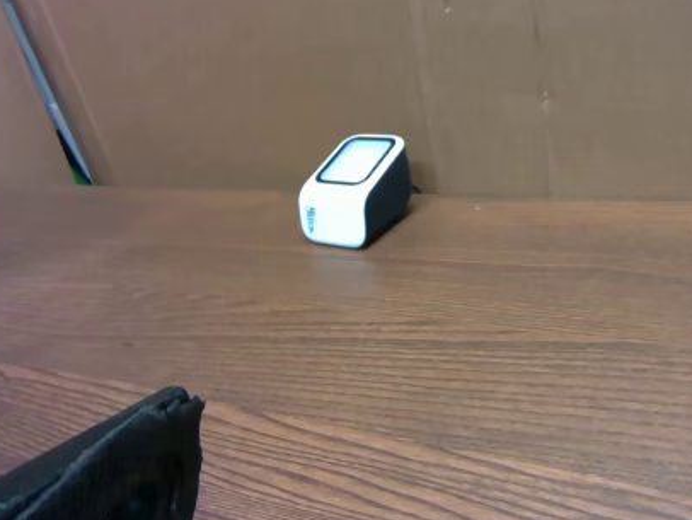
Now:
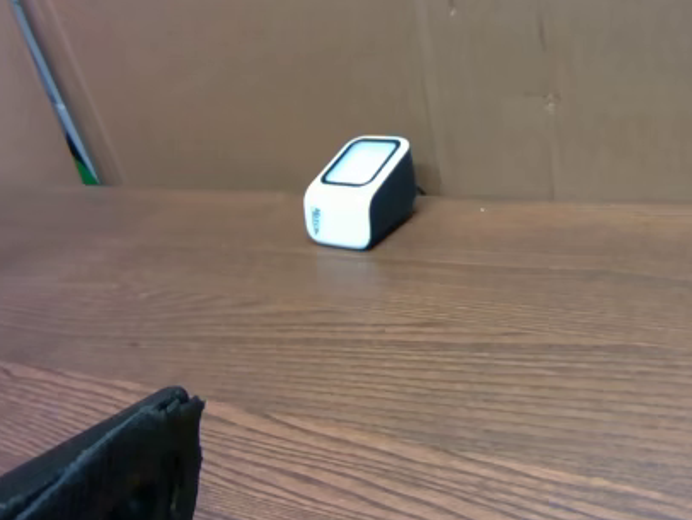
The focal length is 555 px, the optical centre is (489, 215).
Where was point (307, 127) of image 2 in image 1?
[302, 125]
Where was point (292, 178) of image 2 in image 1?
[287, 177]
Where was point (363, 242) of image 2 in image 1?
[359, 241]
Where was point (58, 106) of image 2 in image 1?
[51, 105]
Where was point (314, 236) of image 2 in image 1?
[309, 234]
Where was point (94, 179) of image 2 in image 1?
[87, 179]
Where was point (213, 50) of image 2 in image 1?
[207, 48]
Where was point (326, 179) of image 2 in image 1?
[321, 178]
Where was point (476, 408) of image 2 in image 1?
[471, 406]
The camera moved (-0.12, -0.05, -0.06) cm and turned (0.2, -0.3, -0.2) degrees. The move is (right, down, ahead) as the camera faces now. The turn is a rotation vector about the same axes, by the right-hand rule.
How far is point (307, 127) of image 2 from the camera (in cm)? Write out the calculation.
Same point in image 1: (302, 125)
Lens distortion: small
With the camera's turn undone = (302, 125) rotated by (-0.2, 0.3, 0.2) degrees = (306, 126)
Parallax in x = 306 - 307 = -1 px, too small to triangulate
Depth by eye ≈ 75.2 cm
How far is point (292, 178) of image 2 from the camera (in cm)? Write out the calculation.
Same point in image 1: (287, 177)
Lens distortion: small
With the camera's turn undone = (287, 177) rotated by (-0.2, 0.3, 0.2) degrees = (290, 178)
Parallax in x = 290 - 292 = -2 px, too small to triangulate
Depth by eye ≈ 80.2 cm
